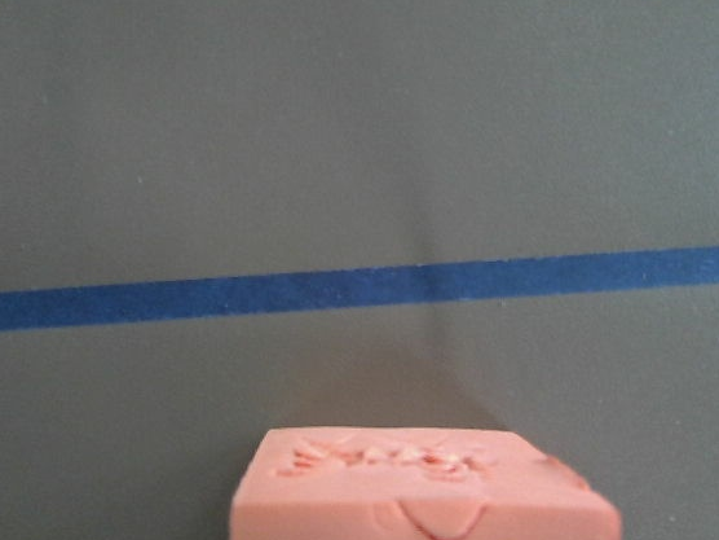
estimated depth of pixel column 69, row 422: 14.7 centimeters
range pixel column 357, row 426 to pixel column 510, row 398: 4.0 centimeters
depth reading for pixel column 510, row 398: 15.4 centimeters
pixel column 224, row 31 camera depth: 15.5 centimeters
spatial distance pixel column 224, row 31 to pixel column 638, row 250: 12.2 centimeters
